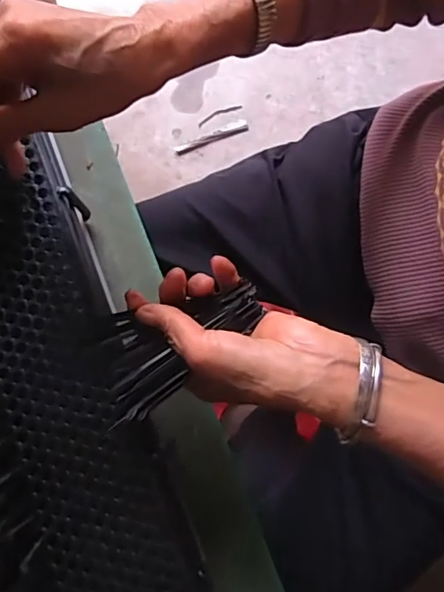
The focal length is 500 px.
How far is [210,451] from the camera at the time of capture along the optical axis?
1.520ft

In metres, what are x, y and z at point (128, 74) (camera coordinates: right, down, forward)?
(-0.053, -0.126, 0.268)

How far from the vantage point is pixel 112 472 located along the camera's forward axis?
0.35 metres

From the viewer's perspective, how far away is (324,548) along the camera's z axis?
451 mm

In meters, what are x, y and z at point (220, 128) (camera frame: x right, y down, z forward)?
(-0.007, -0.384, 1.100)

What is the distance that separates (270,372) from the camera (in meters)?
0.30

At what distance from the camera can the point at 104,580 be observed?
0.35 metres

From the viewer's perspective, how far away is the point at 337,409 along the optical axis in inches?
11.44

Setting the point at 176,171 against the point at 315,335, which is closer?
the point at 315,335

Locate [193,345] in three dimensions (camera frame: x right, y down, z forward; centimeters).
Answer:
(-1.9, 2.9, 31.4)

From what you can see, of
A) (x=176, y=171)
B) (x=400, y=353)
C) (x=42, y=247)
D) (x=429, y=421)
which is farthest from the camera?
(x=176, y=171)

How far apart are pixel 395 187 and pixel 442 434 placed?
0.22 metres

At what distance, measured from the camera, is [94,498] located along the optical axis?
35.4cm

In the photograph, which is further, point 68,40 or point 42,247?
point 42,247

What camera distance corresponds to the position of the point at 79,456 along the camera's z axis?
35.8cm

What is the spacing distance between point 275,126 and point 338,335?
0.91 metres

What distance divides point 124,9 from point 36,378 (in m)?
1.13

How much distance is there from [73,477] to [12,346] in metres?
0.10

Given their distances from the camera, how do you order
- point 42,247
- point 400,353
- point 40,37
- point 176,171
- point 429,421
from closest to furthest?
point 40,37 → point 429,421 → point 42,247 → point 400,353 → point 176,171

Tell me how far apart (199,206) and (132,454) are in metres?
0.29

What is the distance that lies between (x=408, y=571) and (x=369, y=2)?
467 mm

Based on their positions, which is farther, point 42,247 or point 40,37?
point 42,247

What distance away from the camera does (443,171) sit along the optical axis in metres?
0.38
